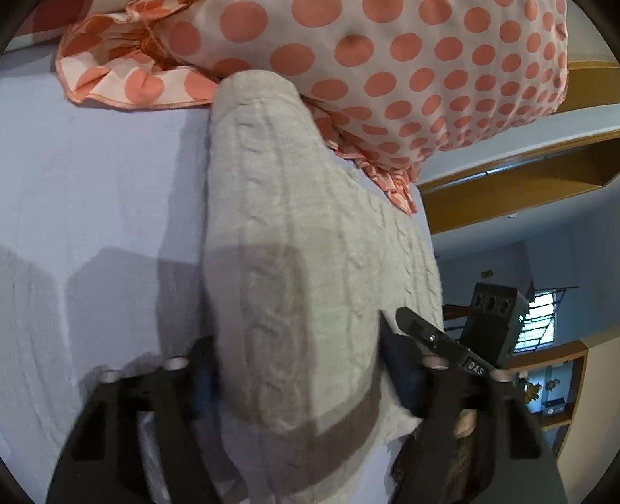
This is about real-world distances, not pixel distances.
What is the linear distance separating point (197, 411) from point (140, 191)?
0.095 m

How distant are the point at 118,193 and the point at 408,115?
245mm

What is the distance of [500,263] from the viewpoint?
348.4 cm

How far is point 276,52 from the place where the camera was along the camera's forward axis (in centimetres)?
11.2

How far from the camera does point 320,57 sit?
0.122 metres

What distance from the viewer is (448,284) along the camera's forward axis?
4.155m

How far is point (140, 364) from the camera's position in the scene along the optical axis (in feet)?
0.249

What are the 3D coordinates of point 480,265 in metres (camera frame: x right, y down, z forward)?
(3.176, 0.244, 3.737)

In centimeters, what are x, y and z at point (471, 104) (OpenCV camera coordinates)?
(18.3, -16.7, 19.4)

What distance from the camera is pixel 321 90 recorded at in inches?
6.19

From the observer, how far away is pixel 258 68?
0.124 meters

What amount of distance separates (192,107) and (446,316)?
4484 mm

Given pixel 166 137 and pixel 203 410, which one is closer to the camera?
pixel 203 410

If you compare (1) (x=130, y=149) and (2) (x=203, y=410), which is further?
(1) (x=130, y=149)

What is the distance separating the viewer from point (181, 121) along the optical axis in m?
0.109

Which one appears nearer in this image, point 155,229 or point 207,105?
point 155,229

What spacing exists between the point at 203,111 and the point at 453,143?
33.3 centimetres

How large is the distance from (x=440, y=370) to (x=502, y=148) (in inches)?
27.30

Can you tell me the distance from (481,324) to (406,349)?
0.657 feet

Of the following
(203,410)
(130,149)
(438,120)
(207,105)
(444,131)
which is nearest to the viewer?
(203,410)

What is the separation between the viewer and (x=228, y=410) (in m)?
0.082

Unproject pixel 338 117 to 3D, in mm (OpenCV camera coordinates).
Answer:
(27, -126, 204)

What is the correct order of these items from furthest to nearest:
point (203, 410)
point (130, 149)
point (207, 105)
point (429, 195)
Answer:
point (429, 195)
point (207, 105)
point (130, 149)
point (203, 410)
